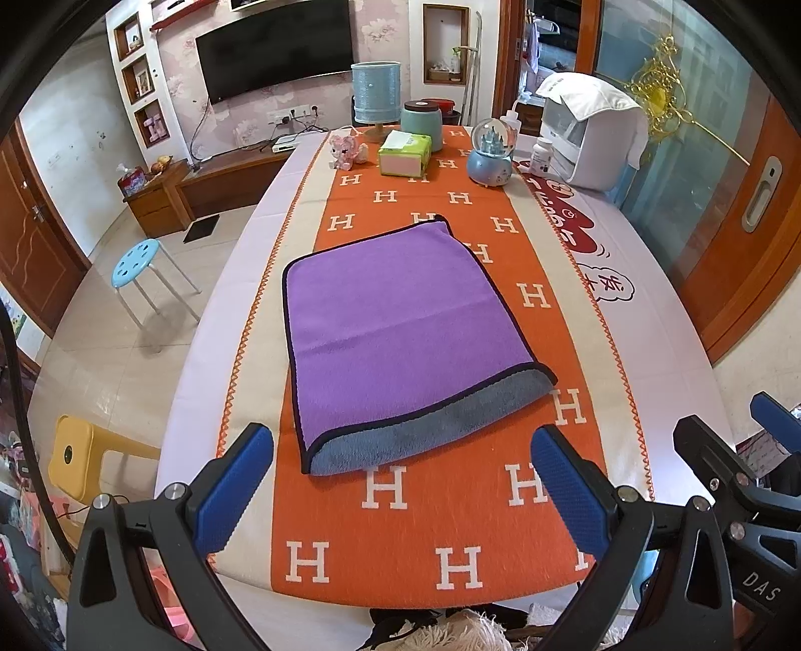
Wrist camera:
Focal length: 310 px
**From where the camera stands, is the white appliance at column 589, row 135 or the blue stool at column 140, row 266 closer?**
The white appliance.

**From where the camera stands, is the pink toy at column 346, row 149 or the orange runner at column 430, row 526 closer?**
The orange runner.

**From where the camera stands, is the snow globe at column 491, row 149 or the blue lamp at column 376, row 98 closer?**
The snow globe.

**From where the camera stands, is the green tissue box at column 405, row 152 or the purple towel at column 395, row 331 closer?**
The purple towel.

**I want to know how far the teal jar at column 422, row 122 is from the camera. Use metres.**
0.621 m.

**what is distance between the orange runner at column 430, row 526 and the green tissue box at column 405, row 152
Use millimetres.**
664 mm.

